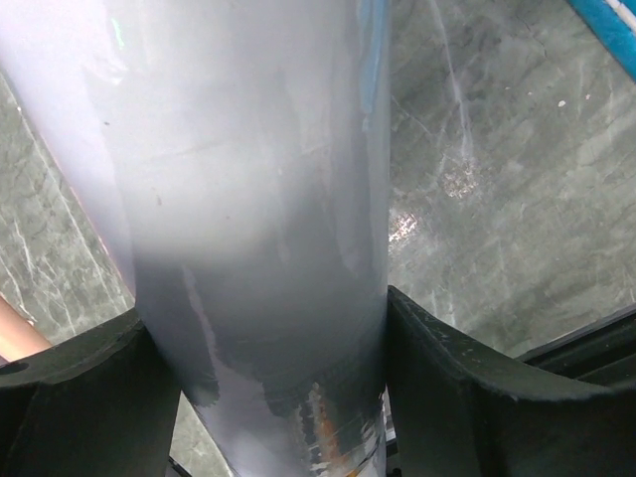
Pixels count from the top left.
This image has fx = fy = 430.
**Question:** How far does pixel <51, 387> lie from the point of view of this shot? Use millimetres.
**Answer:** 63

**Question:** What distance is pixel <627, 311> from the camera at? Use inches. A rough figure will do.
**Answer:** 9

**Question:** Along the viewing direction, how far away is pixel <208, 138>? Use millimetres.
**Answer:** 65

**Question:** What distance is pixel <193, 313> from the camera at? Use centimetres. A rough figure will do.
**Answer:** 9

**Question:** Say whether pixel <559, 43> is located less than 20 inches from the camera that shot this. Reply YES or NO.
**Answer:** YES

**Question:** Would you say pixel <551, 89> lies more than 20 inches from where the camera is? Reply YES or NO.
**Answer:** NO

